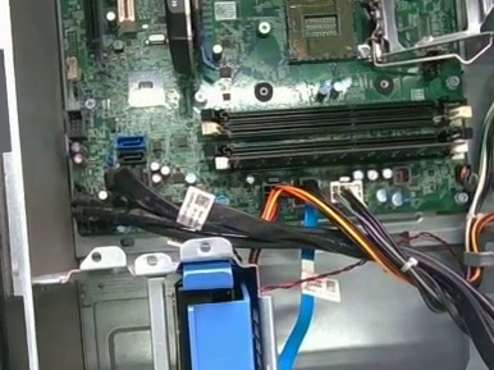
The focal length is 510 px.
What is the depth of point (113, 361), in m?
0.320
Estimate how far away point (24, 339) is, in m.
0.157
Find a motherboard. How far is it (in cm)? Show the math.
Location: (222, 72)
Opposite edges: (64, 80), (462, 80)
Span in the image = 462 - 64 = 398 px
Actual span: about 24.3 cm
Depth = focal length * actual span / span in the image = 510 * 24.3 / 398 = 31.1 cm
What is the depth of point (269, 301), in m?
0.182
